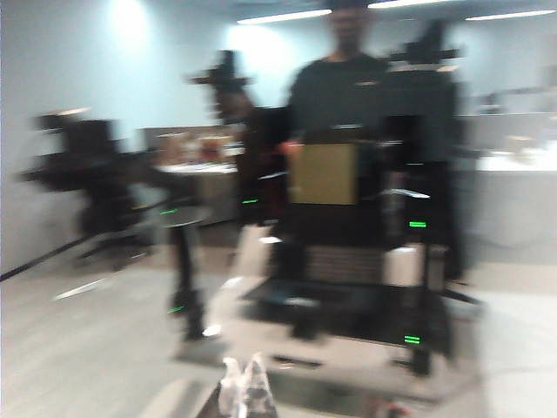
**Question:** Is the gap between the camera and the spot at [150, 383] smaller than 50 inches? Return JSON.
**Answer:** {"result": false}

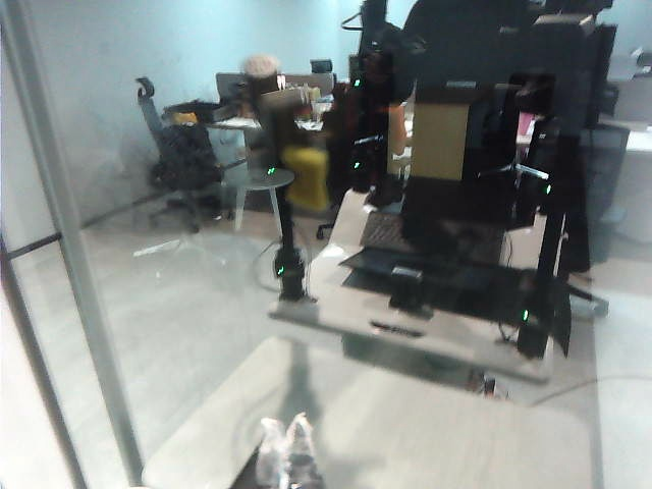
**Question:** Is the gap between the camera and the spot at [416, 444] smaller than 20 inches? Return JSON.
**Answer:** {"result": false}

